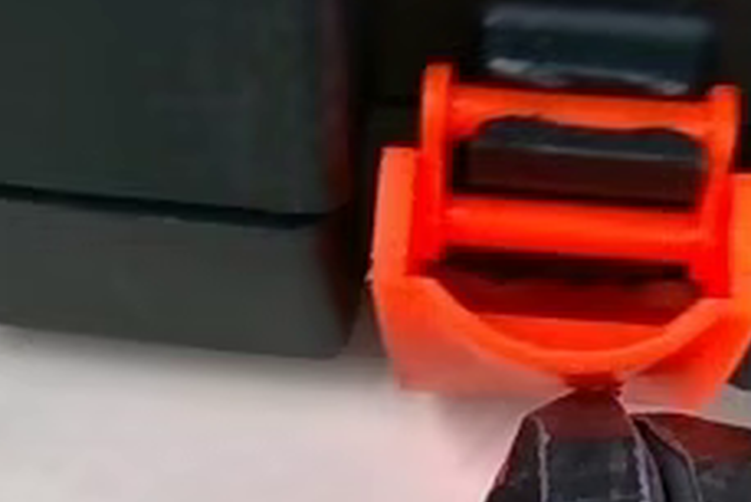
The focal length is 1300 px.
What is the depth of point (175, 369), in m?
0.118
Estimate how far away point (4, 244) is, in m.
0.101
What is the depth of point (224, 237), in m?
0.097
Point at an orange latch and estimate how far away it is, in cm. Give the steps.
Position in the image: (509, 293)
Opposite edges: (563, 384), (583, 96)
Size in the image = √((583 - 563)² + (384 - 96)²) = 289 px
Physical size ≈ 1.9 cm
Distance from the camera = focal length · physical size / size in the image = 1300 · 1.9 / 289 = 8.5 cm
